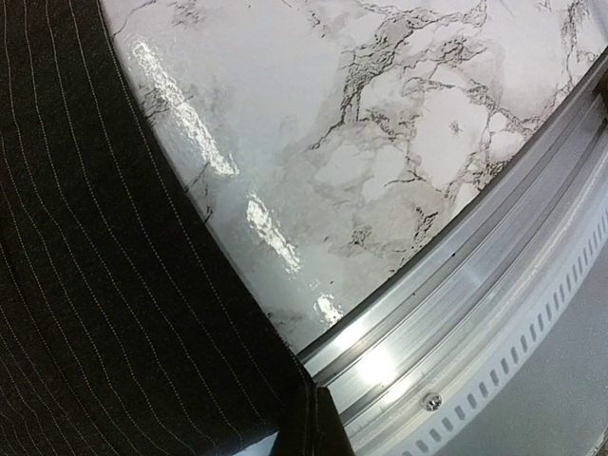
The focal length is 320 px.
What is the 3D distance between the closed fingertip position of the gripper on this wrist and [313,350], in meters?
0.042

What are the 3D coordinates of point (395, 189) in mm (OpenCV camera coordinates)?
(37, -20, 136)

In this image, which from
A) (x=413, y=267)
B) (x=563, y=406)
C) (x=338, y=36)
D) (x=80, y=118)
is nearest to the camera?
(x=80, y=118)

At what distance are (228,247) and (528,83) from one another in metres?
0.199

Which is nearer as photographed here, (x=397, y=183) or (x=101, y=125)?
(x=101, y=125)

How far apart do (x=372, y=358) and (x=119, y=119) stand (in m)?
0.152

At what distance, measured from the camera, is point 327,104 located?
124 mm

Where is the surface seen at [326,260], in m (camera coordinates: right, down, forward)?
(0.007, 0.011, 0.131)

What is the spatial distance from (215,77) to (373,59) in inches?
2.75

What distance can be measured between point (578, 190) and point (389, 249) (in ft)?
0.569

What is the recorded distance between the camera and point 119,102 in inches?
3.97

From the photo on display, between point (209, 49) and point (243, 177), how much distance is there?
5.5 centimetres

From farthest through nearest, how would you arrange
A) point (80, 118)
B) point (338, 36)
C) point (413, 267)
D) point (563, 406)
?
point (563, 406) → point (413, 267) → point (338, 36) → point (80, 118)

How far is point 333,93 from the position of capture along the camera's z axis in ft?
0.409

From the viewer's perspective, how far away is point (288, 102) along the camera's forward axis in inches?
4.74

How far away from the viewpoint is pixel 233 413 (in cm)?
11.9

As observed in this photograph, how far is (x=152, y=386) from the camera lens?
0.109 metres

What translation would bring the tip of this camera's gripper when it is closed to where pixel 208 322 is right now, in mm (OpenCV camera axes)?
(-40, -19, 23)

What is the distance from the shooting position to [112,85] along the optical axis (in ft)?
0.326

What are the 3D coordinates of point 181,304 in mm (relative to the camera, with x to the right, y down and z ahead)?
(-48, 26, 113)

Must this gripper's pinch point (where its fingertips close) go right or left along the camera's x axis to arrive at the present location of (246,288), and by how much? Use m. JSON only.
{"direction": "left", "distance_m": 0.026}

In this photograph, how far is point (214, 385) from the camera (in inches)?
4.60

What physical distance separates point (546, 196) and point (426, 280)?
0.110 m

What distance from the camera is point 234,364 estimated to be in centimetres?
11.9

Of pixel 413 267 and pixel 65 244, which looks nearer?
pixel 65 244

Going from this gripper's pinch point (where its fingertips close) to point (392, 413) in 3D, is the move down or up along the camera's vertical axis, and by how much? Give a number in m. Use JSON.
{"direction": "down", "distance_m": 0.044}

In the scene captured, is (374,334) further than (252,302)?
Yes
